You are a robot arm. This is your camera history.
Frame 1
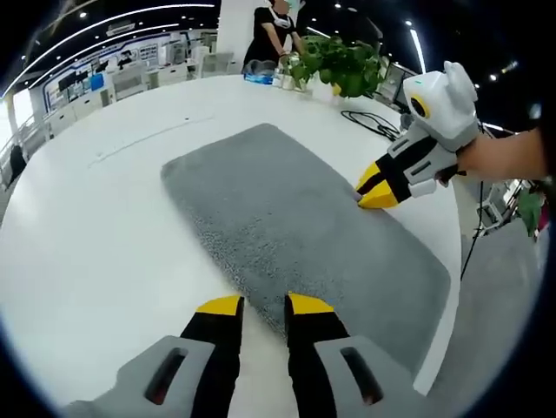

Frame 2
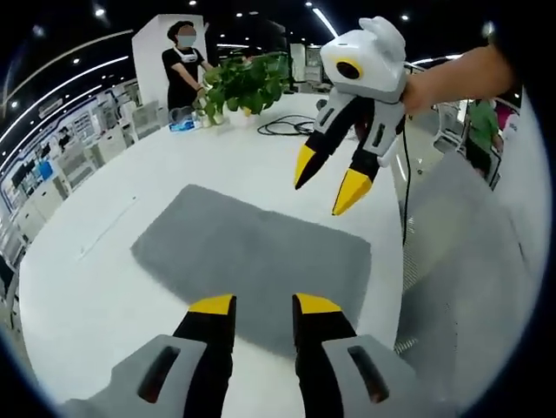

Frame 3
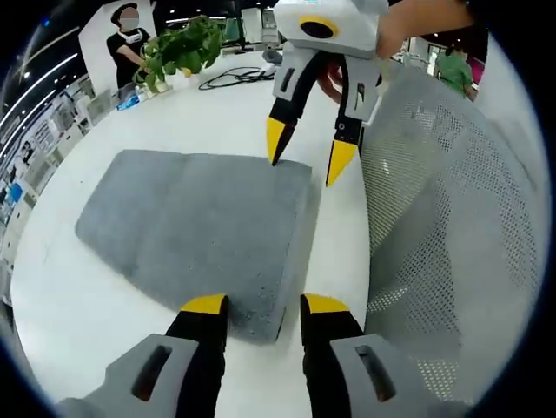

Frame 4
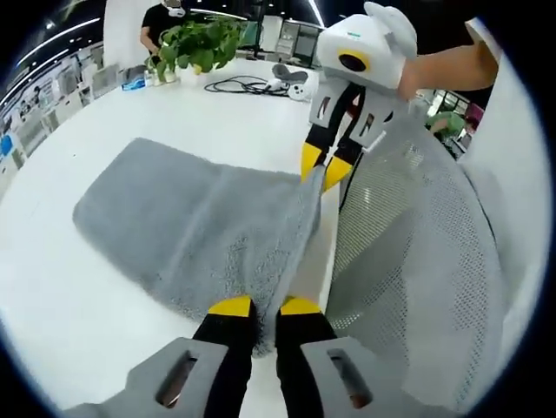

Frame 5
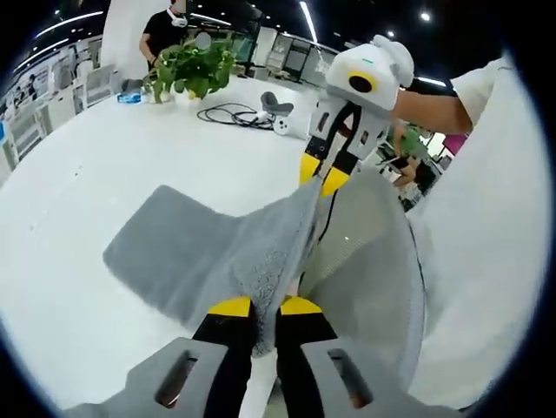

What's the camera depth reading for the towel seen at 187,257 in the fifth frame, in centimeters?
25.9

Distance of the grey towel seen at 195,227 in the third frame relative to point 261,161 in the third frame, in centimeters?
10.6

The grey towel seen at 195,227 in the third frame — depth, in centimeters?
17.1

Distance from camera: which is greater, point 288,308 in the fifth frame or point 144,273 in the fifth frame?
point 144,273 in the fifth frame

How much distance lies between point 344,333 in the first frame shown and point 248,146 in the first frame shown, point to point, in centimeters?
25.2

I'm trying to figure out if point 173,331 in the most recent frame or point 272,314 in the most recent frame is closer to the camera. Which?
point 272,314 in the most recent frame

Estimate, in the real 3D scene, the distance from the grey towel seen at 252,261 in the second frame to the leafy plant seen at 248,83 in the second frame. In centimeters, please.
61.8

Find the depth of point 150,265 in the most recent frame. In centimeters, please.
22.8

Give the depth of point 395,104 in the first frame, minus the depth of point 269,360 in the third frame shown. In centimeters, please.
438.4

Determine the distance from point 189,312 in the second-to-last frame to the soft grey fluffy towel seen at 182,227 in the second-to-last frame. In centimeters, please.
9.5

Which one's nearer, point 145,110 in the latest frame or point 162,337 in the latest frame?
point 162,337 in the latest frame

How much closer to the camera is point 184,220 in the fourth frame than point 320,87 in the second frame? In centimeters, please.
489.0

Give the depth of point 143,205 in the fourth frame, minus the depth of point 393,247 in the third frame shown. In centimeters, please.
4.0

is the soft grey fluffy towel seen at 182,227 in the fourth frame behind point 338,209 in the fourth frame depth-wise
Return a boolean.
False

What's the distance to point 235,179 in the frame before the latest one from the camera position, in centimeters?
24.3

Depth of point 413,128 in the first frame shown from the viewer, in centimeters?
16.4

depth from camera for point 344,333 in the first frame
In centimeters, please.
6.3

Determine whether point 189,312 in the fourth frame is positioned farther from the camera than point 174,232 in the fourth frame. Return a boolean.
False

